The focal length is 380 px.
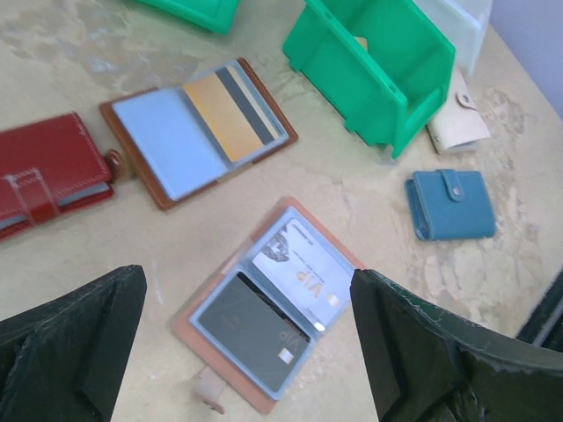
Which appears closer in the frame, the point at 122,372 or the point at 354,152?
the point at 122,372

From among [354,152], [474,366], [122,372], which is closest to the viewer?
[474,366]

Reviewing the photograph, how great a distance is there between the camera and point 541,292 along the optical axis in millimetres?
468

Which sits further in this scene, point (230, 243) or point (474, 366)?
point (230, 243)

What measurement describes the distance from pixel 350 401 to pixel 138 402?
178mm

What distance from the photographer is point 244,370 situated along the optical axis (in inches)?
11.37

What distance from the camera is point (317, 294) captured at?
326 mm

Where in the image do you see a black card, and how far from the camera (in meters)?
(253, 332), 0.301 meters

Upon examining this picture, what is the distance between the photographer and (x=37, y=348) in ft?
0.250

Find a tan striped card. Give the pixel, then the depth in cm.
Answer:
[231,109], 34.8 cm

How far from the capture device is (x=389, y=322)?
0.108 meters

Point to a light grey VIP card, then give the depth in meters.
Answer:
[302, 268], 0.326 meters

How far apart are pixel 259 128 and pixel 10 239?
0.219 m

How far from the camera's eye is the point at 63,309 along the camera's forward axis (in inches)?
3.70

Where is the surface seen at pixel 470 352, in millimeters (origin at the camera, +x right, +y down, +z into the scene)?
(35, 26, 71)

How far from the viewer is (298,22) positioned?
0.375 metres

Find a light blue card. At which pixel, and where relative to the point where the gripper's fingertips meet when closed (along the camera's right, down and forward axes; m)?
(164, 141), offset (-0.086, -0.084, 0.170)

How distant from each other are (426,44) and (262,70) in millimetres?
180

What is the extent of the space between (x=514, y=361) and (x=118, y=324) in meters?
0.108

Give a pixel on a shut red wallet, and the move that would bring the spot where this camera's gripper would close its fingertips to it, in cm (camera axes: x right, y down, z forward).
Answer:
[11,180], offset (-16.7, -4.6, 9.6)

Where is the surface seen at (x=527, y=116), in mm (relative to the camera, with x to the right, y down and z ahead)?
(363, -140, 569)

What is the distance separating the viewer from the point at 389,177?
0.425 meters
